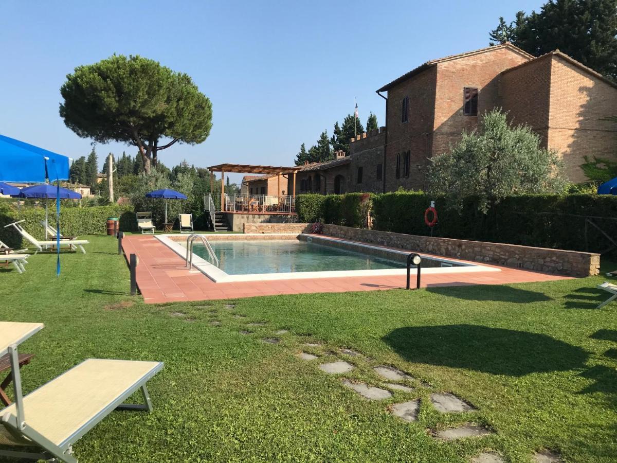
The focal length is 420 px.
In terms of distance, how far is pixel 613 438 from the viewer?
8.73 feet

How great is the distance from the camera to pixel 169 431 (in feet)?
8.71

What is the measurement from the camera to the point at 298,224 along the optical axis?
23.4m

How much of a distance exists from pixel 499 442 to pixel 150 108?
27.8 metres

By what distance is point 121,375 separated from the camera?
8.76 ft

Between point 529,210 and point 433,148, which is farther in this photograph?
point 433,148

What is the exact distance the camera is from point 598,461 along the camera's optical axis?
2.39m

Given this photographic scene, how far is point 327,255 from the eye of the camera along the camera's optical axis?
15.4 m

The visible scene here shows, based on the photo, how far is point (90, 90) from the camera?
25391mm

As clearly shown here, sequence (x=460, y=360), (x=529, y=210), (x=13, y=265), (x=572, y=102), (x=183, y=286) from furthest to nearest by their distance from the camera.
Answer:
1. (x=572, y=102)
2. (x=529, y=210)
3. (x=13, y=265)
4. (x=183, y=286)
5. (x=460, y=360)

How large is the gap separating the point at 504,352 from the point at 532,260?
7.29 metres

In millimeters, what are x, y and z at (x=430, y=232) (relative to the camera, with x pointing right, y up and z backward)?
(4579, -29, -15859)

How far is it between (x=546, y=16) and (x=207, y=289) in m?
31.1

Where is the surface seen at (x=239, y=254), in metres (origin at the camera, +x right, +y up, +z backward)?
(-2.53, -0.84, -15.43)

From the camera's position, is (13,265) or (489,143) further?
(489,143)

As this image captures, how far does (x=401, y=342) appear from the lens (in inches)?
176

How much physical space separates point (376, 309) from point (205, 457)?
12.6 ft

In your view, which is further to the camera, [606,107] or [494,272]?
[606,107]

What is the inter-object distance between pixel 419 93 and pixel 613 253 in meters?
14.3

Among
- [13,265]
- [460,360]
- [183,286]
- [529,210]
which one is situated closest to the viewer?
[460,360]

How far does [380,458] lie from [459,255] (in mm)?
11275

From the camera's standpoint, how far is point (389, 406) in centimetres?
306

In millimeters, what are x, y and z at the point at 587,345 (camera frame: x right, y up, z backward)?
(2978, -1214, -4488)
